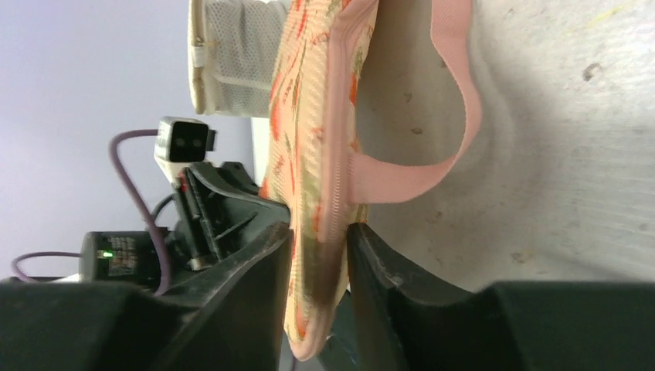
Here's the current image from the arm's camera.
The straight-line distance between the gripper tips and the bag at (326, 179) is 0.03 metres.
